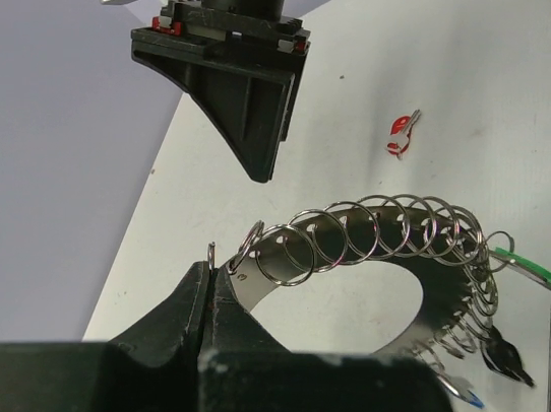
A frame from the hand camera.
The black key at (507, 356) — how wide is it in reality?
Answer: 2.1 cm
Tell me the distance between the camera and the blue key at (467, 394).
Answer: 28.5 cm
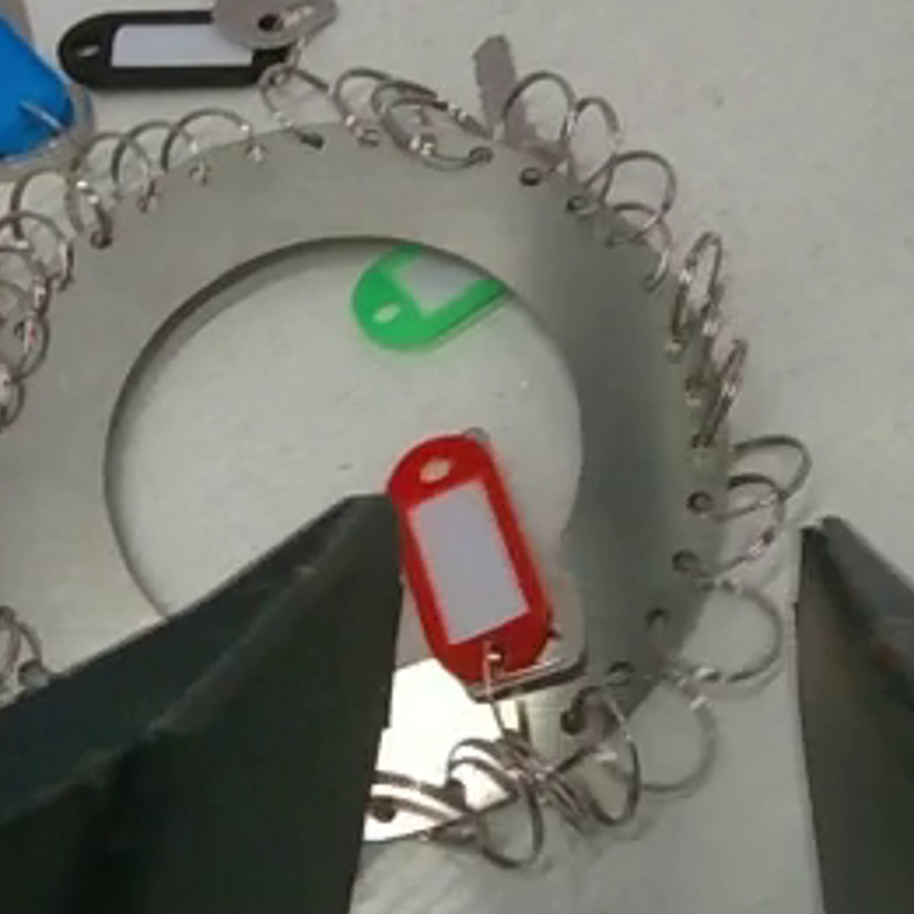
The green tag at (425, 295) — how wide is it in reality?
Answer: 2.4 cm
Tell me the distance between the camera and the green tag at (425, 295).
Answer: 27.4 cm
